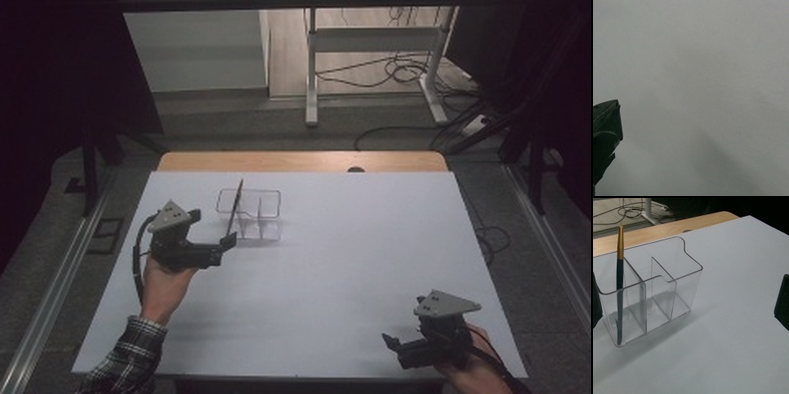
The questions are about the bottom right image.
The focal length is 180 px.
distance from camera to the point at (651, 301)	20 cm
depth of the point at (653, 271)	25 cm
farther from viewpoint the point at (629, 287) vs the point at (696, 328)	The point at (696, 328)
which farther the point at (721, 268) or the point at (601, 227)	The point at (601, 227)
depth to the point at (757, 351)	26 cm
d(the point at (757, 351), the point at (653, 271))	19 cm
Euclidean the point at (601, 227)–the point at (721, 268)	176 cm
